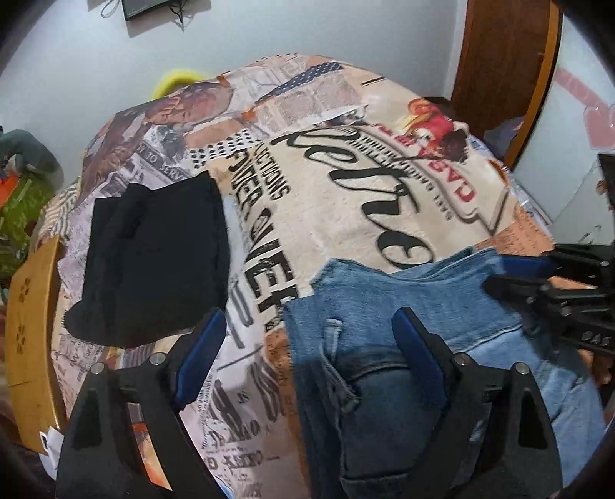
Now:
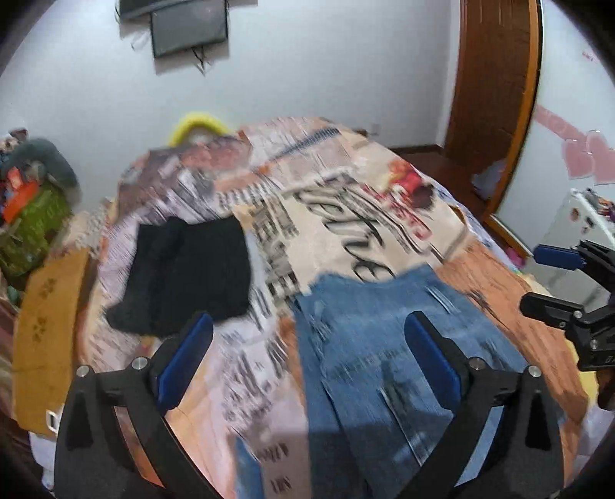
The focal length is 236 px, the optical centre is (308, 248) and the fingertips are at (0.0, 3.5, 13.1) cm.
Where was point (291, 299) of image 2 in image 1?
[281, 301]
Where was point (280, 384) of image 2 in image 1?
[272, 428]
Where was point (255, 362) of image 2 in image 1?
[237, 392]
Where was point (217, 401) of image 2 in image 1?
[196, 438]
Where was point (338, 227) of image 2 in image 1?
[351, 181]
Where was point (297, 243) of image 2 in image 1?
[290, 206]
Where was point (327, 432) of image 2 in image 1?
out of view
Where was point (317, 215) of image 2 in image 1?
[319, 164]
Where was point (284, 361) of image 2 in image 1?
[276, 395]
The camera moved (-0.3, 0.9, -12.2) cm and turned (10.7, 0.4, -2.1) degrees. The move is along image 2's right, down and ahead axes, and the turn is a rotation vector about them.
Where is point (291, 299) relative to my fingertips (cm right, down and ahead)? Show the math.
Match in image 1: (281, 301)
Lens distortion: small
Corrected for the turn = (281, 301) rotated by (-10.7, -0.4, 2.1) degrees = (275, 349)
Shift in y = 349 − 299 = 50 px
Pixels from centre = 349 − 248 = 101 px
Depth = (focal length × move down − pixels from centre × move ahead) / shift = (236 × 0.9 − 101 × (-12.2)) / 50 = (212.4 − (-1232.2)) / 50 = 1444.6 / 50 = 28.9 cm
Right of the camera ≈ -2.0 cm
Down from the camera ≈ 6.4 cm
Offset = (right, down, depth) − fingertips = (-2.0, 6.4, 28.9) − (0.0, 3.5, 13.1) = (-2.0, 2.9, 15.8) cm
Is that point where the fingertips would close? no
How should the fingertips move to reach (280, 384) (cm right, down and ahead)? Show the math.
Match in image 1: (272, 428)
Lens distortion: too large to triangulate
Estimated depth ≈ 23.8 cm
Right of the camera ≈ -3.2 cm
Down from the camera ≈ 15.7 cm
Offset = (right, down, depth) − fingertips = (-3.2, 15.7, 23.8) − (0.0, 3.5, 13.1) = (-3.2, 12.2, 10.7) cm
Is that point where the fingertips would close? no
